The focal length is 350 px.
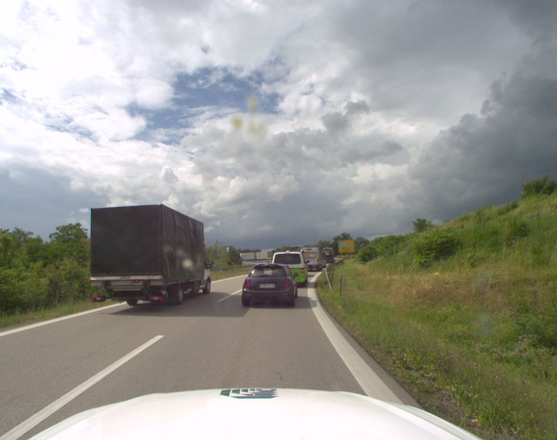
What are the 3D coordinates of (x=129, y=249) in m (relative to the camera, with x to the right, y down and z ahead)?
(-4.38, 0.84, 9.59)

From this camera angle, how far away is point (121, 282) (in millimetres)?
9524

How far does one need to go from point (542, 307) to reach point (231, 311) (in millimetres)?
7349

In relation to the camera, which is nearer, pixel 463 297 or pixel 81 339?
pixel 81 339

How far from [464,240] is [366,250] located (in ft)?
151

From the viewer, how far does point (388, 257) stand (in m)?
38.7

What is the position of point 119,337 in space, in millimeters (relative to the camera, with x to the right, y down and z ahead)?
(-3253, 2341, 6518)

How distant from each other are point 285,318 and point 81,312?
640 cm

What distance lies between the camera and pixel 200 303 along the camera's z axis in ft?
39.5

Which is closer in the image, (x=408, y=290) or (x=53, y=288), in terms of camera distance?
(x=408, y=290)

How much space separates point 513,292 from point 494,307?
0.73 metres

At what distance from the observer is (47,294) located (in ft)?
56.4

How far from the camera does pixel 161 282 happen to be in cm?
968

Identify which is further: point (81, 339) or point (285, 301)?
point (285, 301)

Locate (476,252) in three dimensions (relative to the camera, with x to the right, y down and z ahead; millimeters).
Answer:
(10810, 1861, 20296)

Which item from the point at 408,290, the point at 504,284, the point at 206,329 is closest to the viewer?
the point at 206,329

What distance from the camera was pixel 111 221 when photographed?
9.79 meters

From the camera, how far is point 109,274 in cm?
949

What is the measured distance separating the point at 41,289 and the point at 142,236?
29.8 ft

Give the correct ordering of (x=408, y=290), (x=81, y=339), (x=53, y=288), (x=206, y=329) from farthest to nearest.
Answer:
(x=53, y=288) → (x=408, y=290) → (x=206, y=329) → (x=81, y=339)

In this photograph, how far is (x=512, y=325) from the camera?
6998mm

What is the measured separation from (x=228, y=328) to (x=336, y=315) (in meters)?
3.39

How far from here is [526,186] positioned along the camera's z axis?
4874 cm
